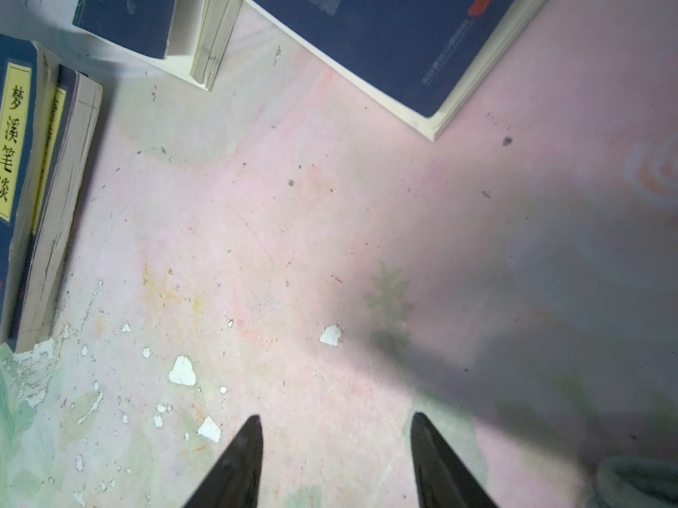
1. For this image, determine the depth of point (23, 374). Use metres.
roughly 0.221 m
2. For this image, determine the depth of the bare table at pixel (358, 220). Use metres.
roughly 0.135 m
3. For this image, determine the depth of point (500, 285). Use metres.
roughly 0.116 m
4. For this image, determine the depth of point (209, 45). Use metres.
roughly 0.154 m
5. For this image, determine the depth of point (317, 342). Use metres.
roughly 0.140 m
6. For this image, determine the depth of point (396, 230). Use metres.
roughly 0.129 m
